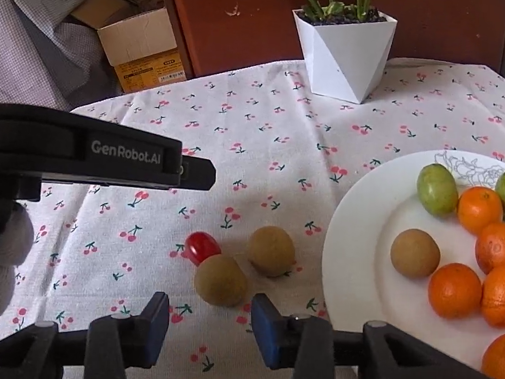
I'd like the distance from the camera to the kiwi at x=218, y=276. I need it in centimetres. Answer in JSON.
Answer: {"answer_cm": 17.9}
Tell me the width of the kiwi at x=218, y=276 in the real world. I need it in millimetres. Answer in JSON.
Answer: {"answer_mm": 26}
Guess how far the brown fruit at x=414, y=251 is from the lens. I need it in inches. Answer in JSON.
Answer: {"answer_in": 6.3}
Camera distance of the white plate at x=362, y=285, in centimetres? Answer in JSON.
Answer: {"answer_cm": 16.9}
